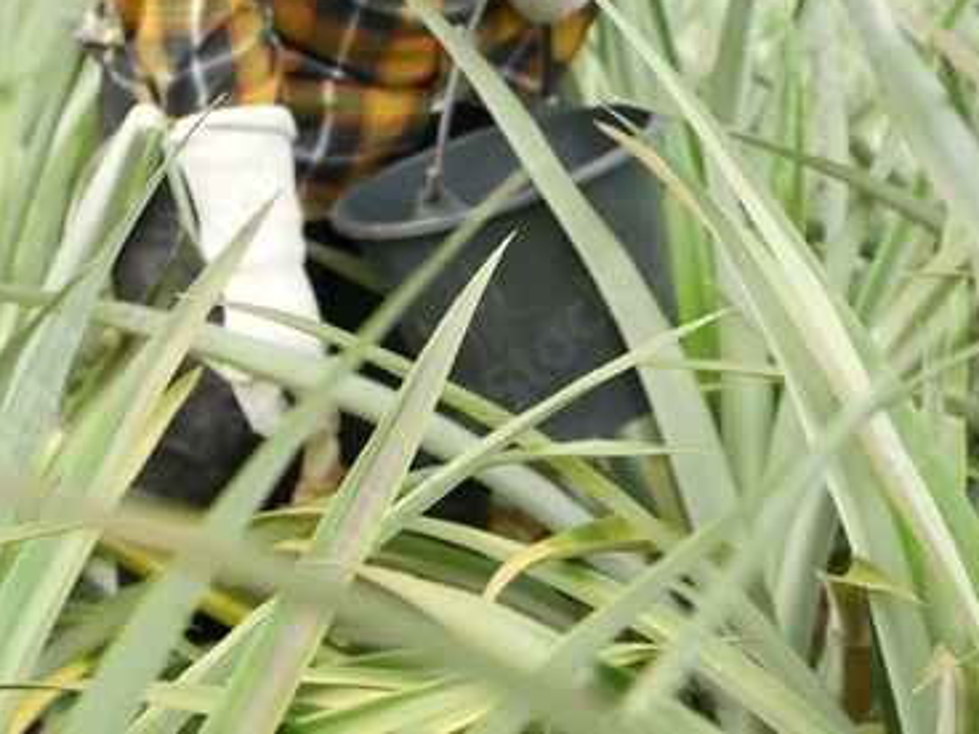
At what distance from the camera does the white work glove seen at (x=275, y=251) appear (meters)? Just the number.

2.48

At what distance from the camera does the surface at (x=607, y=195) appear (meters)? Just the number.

2.45

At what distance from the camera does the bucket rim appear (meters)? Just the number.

2.40

